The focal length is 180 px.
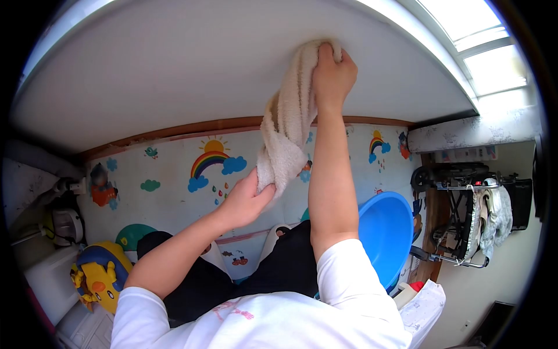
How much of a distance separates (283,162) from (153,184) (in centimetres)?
55.8

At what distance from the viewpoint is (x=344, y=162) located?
259 millimetres

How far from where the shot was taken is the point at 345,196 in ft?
0.87

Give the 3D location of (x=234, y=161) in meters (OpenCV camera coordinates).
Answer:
(-0.154, -0.058, 0.653)

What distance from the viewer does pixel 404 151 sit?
3.118 ft

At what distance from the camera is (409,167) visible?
3.180ft

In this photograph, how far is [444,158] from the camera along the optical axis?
1020mm

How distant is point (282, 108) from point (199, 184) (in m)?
0.46

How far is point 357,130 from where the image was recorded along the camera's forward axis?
813mm

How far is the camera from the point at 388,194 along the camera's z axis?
0.66m

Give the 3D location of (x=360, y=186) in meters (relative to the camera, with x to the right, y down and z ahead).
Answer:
(0.426, 0.044, 0.830)

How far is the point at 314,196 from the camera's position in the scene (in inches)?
11.61

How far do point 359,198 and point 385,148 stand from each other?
0.36 metres

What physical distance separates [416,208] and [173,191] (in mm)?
1491

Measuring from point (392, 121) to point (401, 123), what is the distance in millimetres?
105

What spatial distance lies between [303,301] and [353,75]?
347 mm

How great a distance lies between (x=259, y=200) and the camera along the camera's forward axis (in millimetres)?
276

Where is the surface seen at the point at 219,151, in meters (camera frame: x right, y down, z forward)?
(-0.209, -0.097, 0.634)

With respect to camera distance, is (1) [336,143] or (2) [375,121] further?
(2) [375,121]

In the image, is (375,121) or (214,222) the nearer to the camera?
(214,222)
